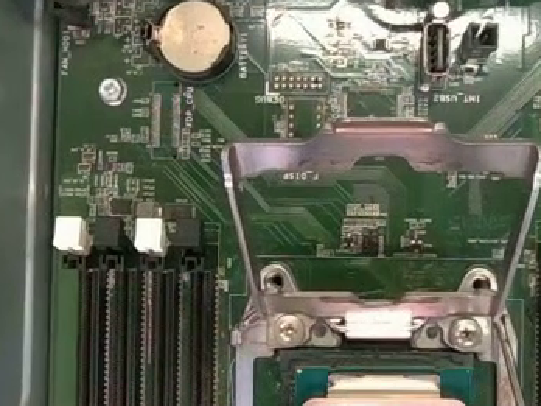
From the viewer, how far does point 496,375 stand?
0.157 metres

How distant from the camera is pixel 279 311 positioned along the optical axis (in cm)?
16.5

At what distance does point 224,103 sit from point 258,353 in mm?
69

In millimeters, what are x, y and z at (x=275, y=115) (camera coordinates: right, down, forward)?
(2, -24, 172)

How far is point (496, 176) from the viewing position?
0.534ft

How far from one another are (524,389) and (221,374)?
82mm

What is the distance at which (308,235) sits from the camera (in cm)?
16.9

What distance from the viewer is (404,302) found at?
0.162 m

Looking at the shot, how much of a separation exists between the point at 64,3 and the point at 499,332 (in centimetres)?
14.3

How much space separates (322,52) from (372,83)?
0.054 feet

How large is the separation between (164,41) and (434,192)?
3.30 inches

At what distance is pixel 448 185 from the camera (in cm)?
16.4

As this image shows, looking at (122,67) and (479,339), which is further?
(122,67)

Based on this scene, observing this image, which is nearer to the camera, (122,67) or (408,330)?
(408,330)

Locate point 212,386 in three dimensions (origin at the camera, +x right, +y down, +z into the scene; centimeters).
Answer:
(-1.5, 5.0, 16.9)

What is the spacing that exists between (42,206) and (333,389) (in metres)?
0.093

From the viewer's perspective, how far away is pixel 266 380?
0.543 feet

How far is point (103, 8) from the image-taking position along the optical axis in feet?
0.594

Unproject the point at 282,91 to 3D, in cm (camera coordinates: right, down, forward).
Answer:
(0.4, -3.1, 17.2)

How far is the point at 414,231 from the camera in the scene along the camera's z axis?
6.49 inches
